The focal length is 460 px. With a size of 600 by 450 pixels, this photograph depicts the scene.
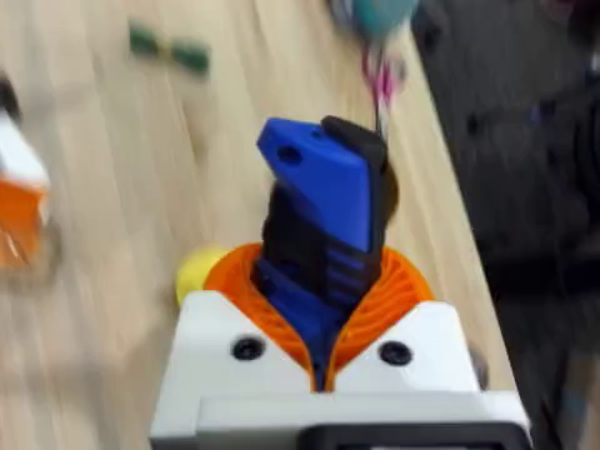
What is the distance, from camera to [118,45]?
0.532m

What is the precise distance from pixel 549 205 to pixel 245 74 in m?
2.104

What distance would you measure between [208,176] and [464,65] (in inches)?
78.87

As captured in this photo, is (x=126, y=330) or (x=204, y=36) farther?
(x=204, y=36)

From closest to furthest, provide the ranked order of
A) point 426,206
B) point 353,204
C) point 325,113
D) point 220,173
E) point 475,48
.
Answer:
point 353,204 → point 220,173 → point 325,113 → point 426,206 → point 475,48

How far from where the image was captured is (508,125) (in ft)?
7.348

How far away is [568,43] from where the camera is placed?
2.601 meters

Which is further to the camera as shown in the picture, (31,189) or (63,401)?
(63,401)

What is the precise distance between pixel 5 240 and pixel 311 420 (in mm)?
289

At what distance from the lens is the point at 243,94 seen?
593 millimetres

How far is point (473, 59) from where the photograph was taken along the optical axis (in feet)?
7.294

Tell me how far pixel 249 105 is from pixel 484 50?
6.824ft

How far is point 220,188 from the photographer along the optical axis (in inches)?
21.84

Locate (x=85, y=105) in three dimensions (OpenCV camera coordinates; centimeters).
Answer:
(-23.6, -13.2, 50.4)

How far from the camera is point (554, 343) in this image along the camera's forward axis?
6.375 ft

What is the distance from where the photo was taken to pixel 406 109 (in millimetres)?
716

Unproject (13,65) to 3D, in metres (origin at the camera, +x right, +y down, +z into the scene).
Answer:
(-0.301, -0.168, 0.480)
